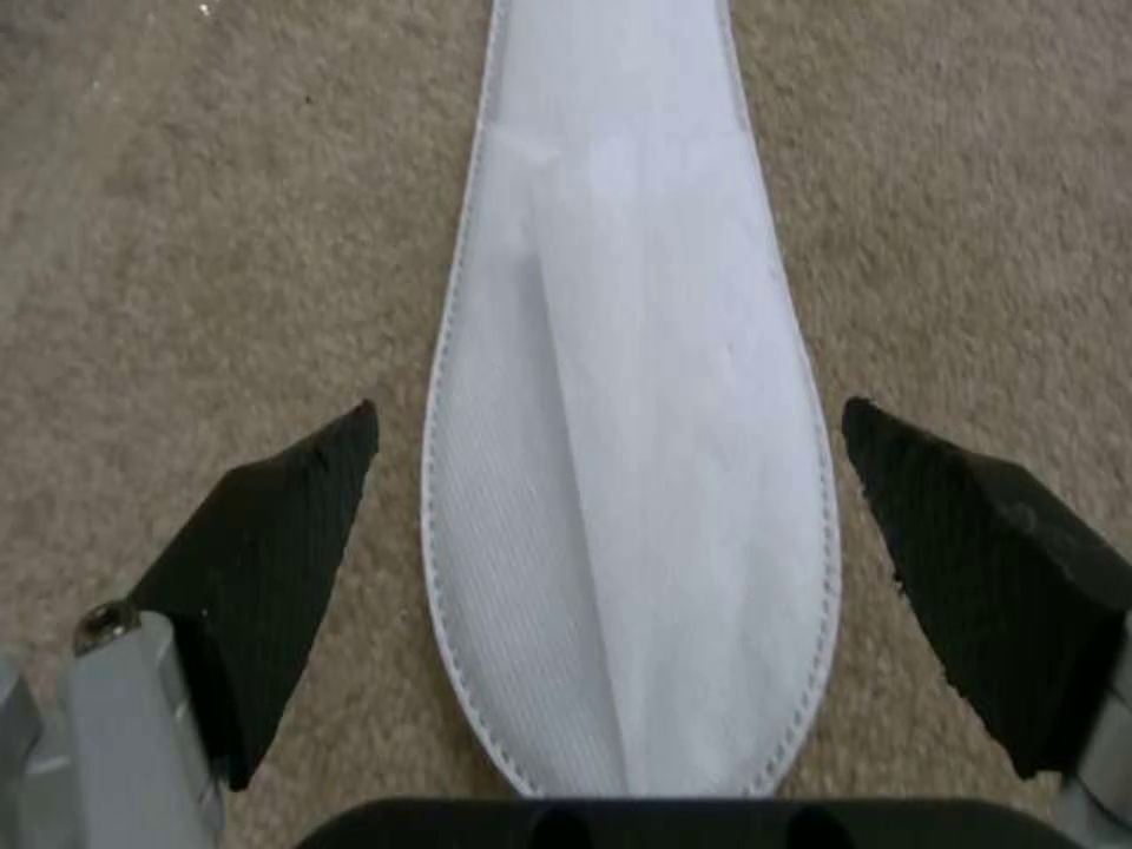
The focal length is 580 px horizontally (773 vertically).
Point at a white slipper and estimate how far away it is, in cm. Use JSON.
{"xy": [631, 511], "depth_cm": 14.6}
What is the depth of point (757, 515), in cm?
15.0
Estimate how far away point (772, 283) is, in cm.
17.7
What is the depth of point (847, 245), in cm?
19.1
